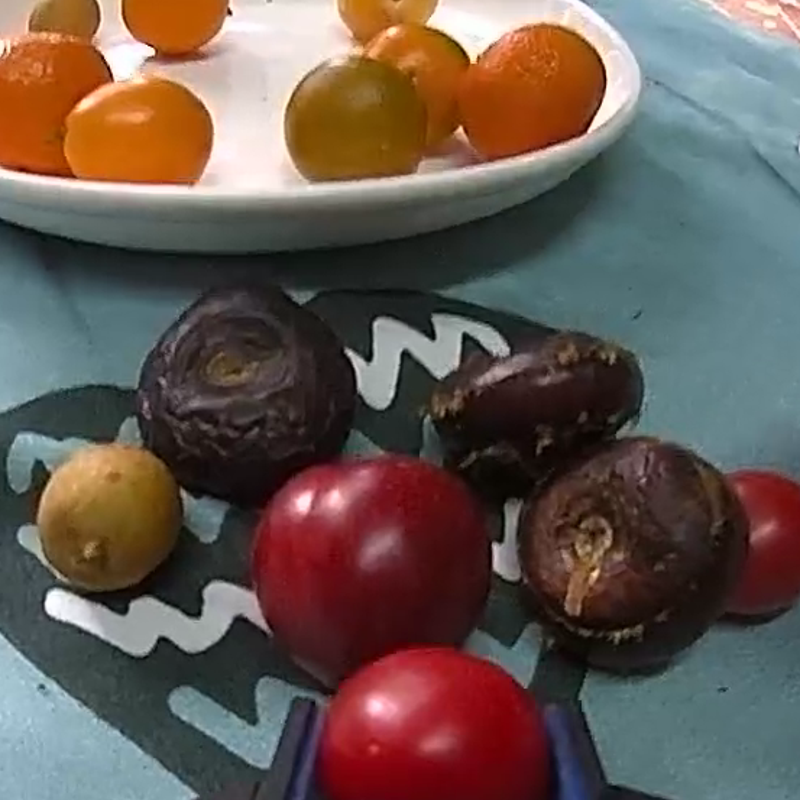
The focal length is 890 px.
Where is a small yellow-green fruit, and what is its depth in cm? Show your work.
Location: (110, 515)
Edges: (100, 443), (117, 591)
Size in pixels = √((117 - 100)² + (591 - 443)²) = 149 px
Physical size ≈ 2.6 cm
Distance from the camera = focal length · physical size / size in pixels = 890 · 2.6 / 149 = 15.5 cm
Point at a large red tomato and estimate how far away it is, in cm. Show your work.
Location: (372, 566)
Edges: (257, 599), (486, 522)
Size in pixels = √((486 - 257)² + (599 - 522)²) = 242 px
Physical size ≈ 3.9 cm
Distance from the camera = focal length · physical size / size in pixels = 890 · 3.9 / 242 = 14.3 cm
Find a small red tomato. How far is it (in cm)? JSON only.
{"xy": [779, 538], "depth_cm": 16.1}
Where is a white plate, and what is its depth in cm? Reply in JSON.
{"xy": [274, 194], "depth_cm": 18.1}
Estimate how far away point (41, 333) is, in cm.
19.3
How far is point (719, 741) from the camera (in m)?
0.154
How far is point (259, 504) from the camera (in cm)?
17.1
